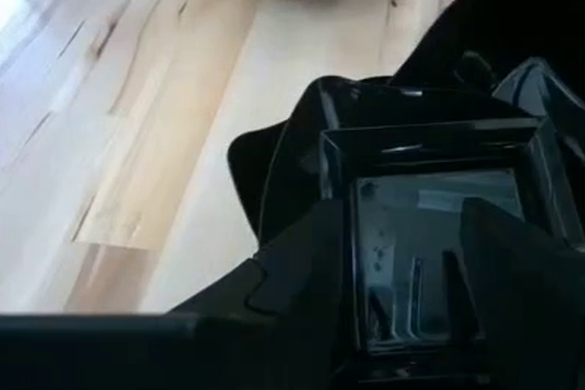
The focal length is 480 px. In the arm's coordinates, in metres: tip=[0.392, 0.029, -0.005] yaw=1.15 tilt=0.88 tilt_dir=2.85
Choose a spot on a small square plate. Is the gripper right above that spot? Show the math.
Small square plate: at (435, 186)
Spot straight below the gripper: (405, 223)
Gap right in the picture ≈ 0.007 m
Gap up in the picture ≈ 0.006 m
Picture right, in the arm's axes = (cos(yaw), sin(yaw)) = (cos(1.15), sin(1.15)) = (0.408, 0.913)
Picture up, in the arm's axes = (-sin(yaw), cos(yaw)) = (-0.913, 0.408)
Move = gap right × picture right + gap up × picture up = 0.007 × (0.408, 0.913) + 0.006 × (-0.913, 0.408) = (-0.003, 0.009) m
New position = tip + move = (0.392, 0.029) + (-0.003, 0.009) = (0.389, 0.038) m
Distance to move = √((-0.003)² + 0.009²) = 0.009 m
Lined up (within 0.02 m)? 0.009 < 0.02, so yes
